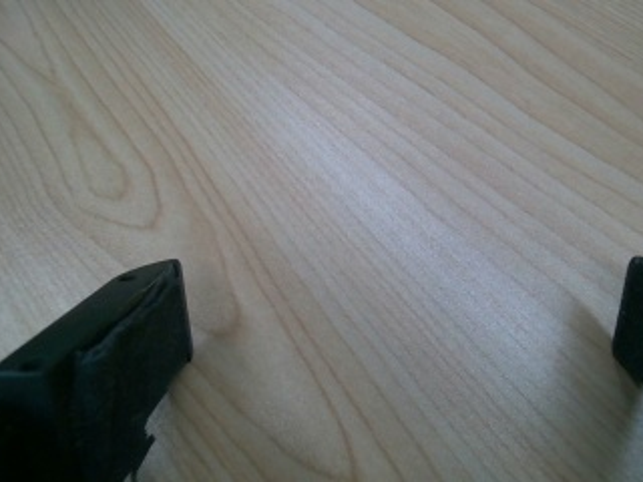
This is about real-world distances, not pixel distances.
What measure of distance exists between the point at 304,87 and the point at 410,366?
0.087 m

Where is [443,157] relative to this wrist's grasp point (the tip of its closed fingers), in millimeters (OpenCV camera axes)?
(14, -29, 6)

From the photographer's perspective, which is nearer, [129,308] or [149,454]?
[129,308]

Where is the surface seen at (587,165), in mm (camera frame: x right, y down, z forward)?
(73, -21, 112)

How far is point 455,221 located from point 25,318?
103mm

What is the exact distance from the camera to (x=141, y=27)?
0.150 m

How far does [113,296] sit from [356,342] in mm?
49

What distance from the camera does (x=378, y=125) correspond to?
124 mm

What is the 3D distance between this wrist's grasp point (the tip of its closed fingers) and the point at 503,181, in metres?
0.037

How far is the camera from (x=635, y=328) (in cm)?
7.3

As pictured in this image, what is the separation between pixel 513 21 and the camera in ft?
0.460

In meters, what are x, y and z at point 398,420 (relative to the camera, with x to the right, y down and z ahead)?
(0.016, 0.037, 0.088)

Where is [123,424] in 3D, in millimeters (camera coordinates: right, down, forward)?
(-28, 26, 65)

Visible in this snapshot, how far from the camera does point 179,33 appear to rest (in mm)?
147

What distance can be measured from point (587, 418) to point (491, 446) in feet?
0.070

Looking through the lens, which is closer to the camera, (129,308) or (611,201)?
(129,308)

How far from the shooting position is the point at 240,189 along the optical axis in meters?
0.117

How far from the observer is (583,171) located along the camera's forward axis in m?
0.112

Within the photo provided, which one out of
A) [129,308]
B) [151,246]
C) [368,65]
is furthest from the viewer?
[368,65]

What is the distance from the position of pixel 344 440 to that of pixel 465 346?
32mm

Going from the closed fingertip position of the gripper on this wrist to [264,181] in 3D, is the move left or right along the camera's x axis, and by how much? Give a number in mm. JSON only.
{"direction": "left", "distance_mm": 34}

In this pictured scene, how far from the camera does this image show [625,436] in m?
0.082

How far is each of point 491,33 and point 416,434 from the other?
12.5cm

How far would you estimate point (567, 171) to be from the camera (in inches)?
4.41

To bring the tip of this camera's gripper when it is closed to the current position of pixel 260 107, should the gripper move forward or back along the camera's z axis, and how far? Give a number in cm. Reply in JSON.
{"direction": "forward", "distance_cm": 1.9}

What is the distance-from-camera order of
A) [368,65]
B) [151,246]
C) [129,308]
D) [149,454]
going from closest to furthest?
[129,308] < [149,454] < [151,246] < [368,65]
